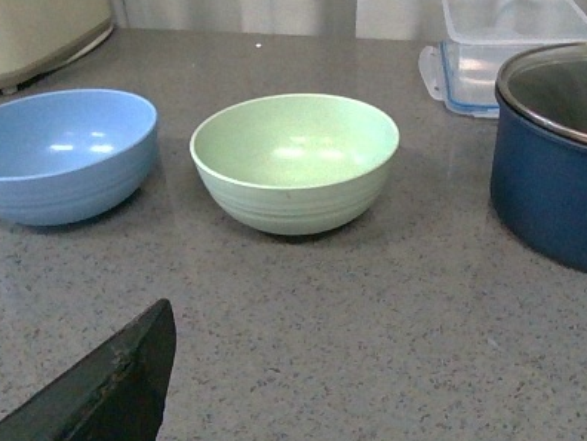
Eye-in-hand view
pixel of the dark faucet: no dark faucet in this image
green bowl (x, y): (x=294, y=161)
